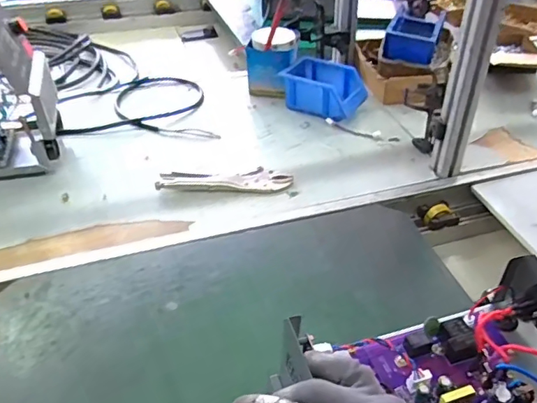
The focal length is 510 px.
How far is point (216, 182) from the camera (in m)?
0.830
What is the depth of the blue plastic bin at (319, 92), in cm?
103.0
